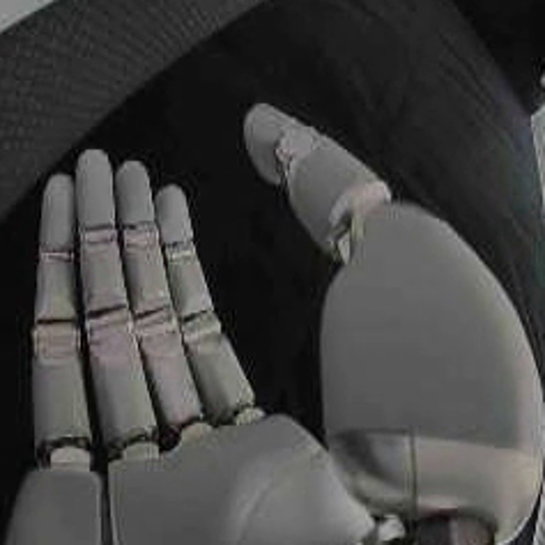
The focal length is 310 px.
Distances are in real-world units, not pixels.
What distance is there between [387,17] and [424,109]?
470 millimetres

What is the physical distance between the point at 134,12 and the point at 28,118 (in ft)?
0.331

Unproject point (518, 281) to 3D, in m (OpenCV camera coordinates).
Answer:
(1.178, 0.059, 1.207)

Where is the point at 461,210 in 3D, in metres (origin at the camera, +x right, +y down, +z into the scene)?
(0.775, -0.191, 1.116)

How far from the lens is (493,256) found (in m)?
1.148

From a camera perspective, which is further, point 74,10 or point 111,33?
point 111,33

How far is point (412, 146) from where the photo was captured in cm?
108.9

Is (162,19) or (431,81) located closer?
(162,19)

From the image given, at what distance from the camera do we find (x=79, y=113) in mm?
204

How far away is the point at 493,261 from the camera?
1.139 m

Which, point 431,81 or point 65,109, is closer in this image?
point 65,109

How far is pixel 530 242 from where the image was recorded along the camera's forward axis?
1.362 m

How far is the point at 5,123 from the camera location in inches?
5.39

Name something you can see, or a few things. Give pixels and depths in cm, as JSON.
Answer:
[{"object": "table", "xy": [415, 79], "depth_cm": 123.4}]

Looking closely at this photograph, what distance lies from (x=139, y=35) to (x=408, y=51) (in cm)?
151.2

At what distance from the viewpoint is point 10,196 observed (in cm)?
17.8

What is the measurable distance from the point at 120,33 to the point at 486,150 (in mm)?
1754

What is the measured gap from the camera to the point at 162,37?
23.9cm
